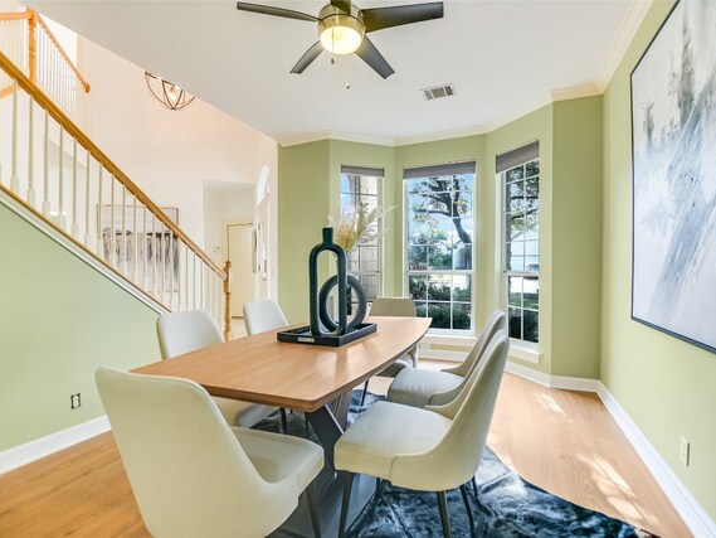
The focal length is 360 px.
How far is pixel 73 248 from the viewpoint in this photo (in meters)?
2.34

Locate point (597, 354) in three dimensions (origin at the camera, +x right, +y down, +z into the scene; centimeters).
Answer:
(212, 76, 323)

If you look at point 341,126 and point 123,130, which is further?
point 123,130

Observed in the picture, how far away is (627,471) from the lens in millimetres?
2032

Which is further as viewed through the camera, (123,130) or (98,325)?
(123,130)

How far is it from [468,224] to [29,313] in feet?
13.3

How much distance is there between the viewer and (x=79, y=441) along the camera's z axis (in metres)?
2.32

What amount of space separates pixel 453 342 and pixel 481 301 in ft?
1.89

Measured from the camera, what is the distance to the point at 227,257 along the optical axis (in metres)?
7.50

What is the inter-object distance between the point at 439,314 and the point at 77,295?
362 centimetres

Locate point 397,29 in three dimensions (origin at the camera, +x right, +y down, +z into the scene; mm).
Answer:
(254, -1566, 2364)

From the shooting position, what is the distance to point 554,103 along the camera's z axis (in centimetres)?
330

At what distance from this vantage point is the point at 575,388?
3.30m

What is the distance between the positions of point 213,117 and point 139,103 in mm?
1159

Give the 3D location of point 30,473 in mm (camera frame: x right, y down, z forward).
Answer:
(-1813, 1129, 1967)

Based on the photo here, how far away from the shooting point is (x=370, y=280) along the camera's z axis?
4636 millimetres

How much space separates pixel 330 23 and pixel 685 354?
2.33 metres

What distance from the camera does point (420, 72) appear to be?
9.58 feet

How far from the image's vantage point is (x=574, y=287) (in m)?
3.26

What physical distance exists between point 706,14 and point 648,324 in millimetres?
1453

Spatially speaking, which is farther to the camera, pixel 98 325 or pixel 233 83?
pixel 233 83

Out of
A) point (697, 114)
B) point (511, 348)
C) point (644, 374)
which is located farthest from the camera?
point (511, 348)

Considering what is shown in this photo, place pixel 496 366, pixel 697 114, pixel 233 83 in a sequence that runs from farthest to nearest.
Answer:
pixel 233 83 → pixel 697 114 → pixel 496 366
